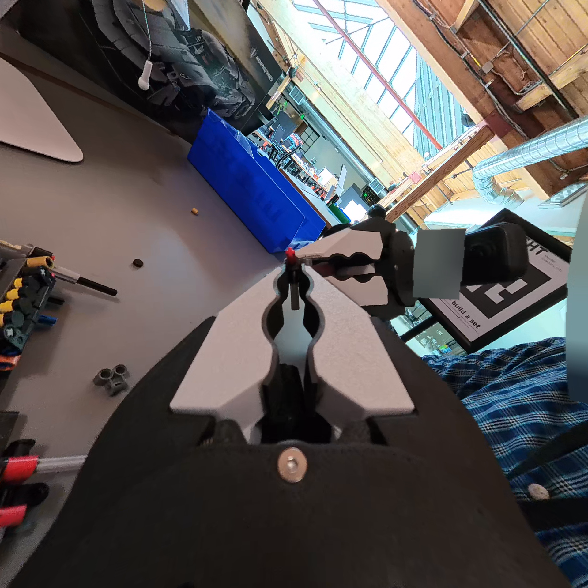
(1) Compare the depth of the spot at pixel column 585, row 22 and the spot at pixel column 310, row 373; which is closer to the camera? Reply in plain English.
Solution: Closer: the spot at pixel column 310, row 373
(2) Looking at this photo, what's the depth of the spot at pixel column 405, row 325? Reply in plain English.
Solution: The camera is 2.95 m from the spot at pixel column 405, row 325.
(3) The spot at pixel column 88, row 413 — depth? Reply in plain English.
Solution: I'd say 0.13 m.
